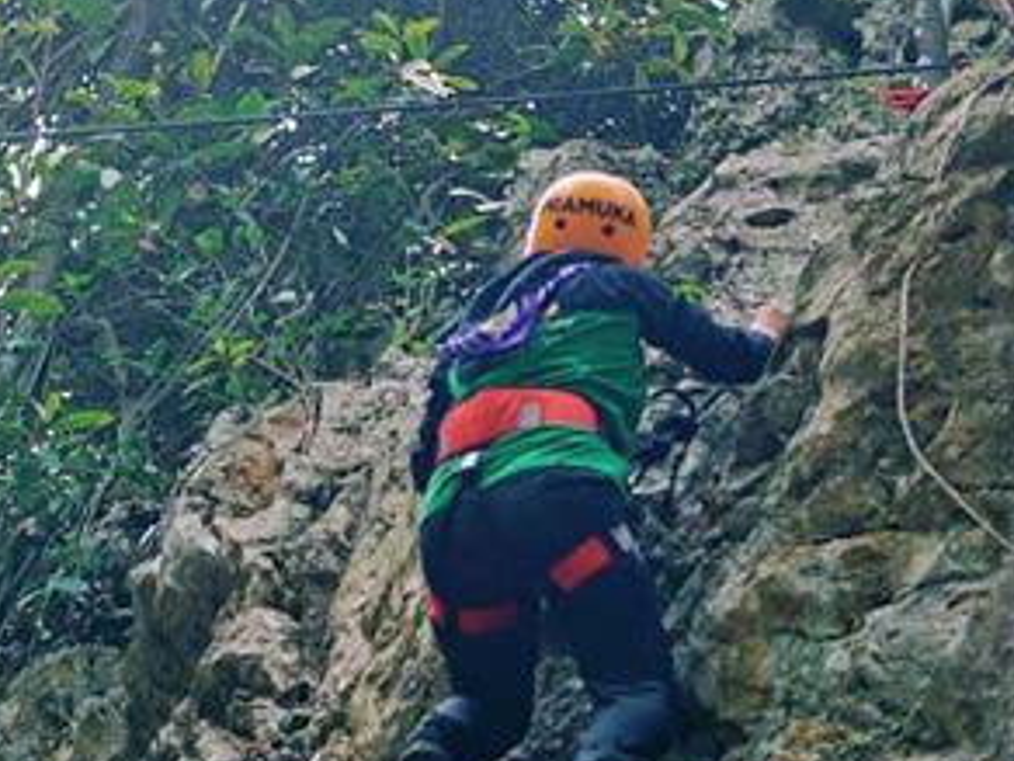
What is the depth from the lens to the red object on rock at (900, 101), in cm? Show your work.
Edges: (877, 93), (930, 93)
Actual size parallel to the image plane ≈ 14.9 cm
Size in the image = 930 - 877 = 53 px
Focal length ≈ 2350 px
Depth = focal length * actual size / size in the image = 2350 * 14.9 / 53 = 660.7 cm
